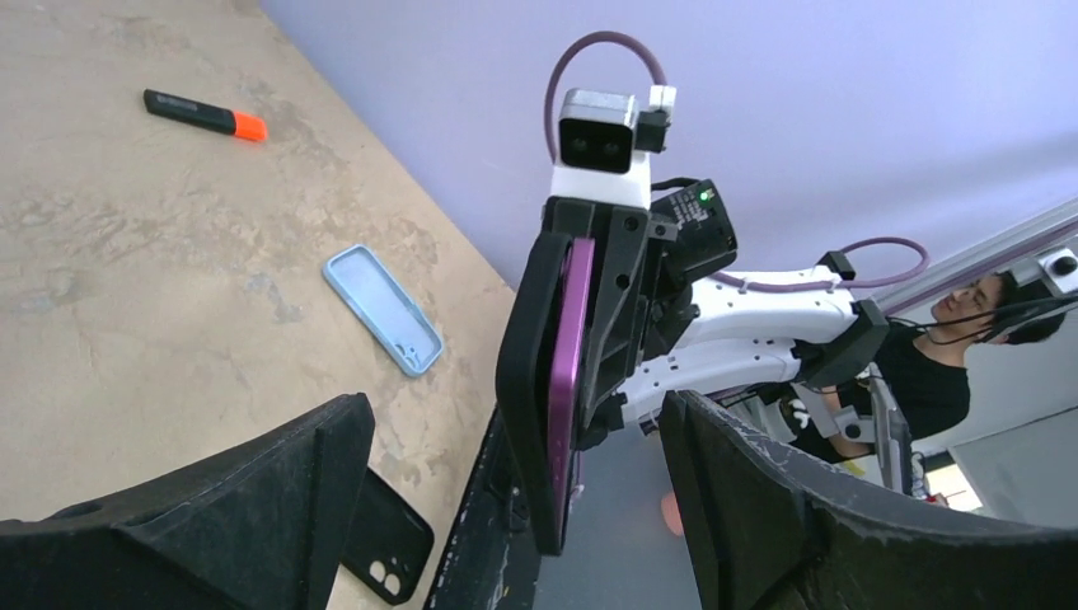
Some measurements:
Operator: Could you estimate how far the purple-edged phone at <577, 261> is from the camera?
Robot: around 186 mm
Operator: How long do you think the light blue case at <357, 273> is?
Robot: around 153 mm
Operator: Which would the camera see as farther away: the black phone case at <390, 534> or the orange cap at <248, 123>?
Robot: the orange cap
